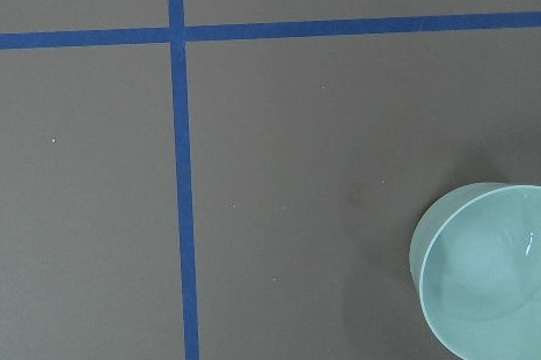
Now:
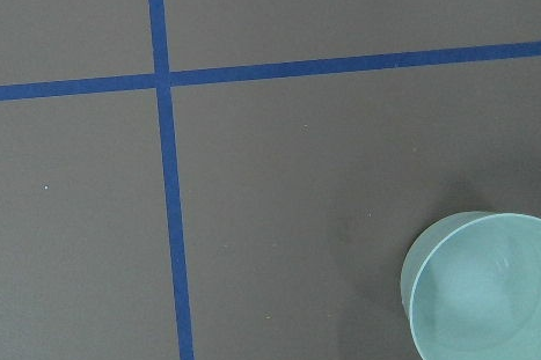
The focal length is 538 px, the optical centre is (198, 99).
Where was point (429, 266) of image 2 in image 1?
[440, 237]
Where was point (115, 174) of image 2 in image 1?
[124, 129]
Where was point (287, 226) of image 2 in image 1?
[298, 189]
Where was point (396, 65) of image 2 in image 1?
[420, 29]
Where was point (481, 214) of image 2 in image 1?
[496, 186]
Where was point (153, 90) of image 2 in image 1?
[167, 45]
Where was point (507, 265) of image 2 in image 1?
[519, 238]
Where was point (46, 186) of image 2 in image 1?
[53, 140]
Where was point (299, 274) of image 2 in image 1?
[307, 239]
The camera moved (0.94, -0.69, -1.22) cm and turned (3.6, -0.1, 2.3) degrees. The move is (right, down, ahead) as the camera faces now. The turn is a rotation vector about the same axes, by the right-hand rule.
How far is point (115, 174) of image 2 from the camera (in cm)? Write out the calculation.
Same point in image 1: (124, 129)
Lens distortion: small
Corrected for the turn = (124, 129) rotated by (-3.6, 0.1, -2.3) degrees = (126, 166)
Disparity in x = 126 − 115 = 11 px
Pixels from centre = 126 − 198 = -72 px
Depth = (focal length × move right − pixels from centre × move ahead) / disparity = (538 × 0.94 − (-72) × (-1.22)) / 11 = (505.72 − 87.84) / 11 = 417.88 / 11 = 38.0 cm
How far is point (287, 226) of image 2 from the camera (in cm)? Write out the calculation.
Same point in image 1: (298, 189)
Lens distortion: small
Corrected for the turn = (298, 189) rotated by (-3.6, 0.1, -2.3) degrees = (304, 220)
Disparity in x = 304 − 287 = 17 px
Pixels from centre = 304 − 198 = 106 px
Depth = (focal length × move right − pixels from centre × move ahead) / disparity = (538 × 0.94 − 106 × (-1.22)) / 17 = (505.72 − (-129.32)) / 17 = 635.04 / 17 = 37.4 cm
